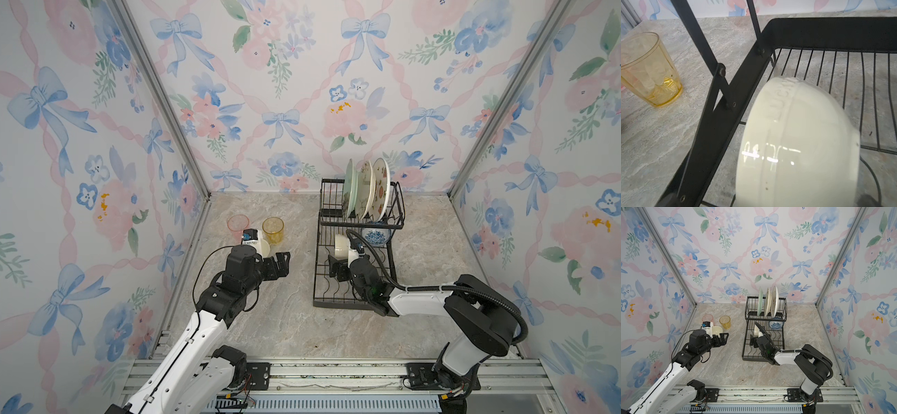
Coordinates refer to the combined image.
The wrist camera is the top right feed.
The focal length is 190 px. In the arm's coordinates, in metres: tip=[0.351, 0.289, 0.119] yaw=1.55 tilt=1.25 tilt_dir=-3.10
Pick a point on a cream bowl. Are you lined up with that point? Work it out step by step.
Cream bowl: pixel (793, 157)
Spot straight below the gripper: (766, 205)
Error right in the image ~ 0.017 m
Error up in the image ~ 0.016 m
Image right, in the arm's axes = (cos(yaw), sin(yaw)) = (cos(1.55), sin(1.55)) = (0.021, 1.000)
Image up, in the arm's axes = (-sin(yaw), cos(yaw)) = (-1.000, 0.021)
Move = error right * image right + error up * image up = 0.017 * (0.021, 1.000) + 0.016 * (-1.000, 0.021) = (-0.016, 0.017) m
New position = tip + move = (0.351, 0.289) + (-0.016, 0.017) = (0.335, 0.306) m
Distance to move = sqrt((-0.016)**2 + 0.017**2) = 0.023 m
Lined up (within 0.02 m)? 0.023 >= 0.02, so no
